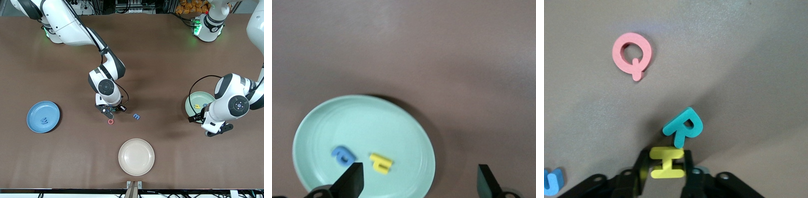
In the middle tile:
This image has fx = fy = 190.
What's the approach distance from the fingertips to the yellow lowercase letter @ <381, 164> (centimeters)?

around 12.7 cm

For this frame, decide whether the end effector is aligned with the green plate @ <416, 143> to within 3.3 cm. Answer yes or no.

yes

left or right of the gripper, the yellow lowercase letter @ <381, 164>?

left

Give me the range from the camera to the green plate @ <416, 143>. Use centimeters.

around 28.2 cm

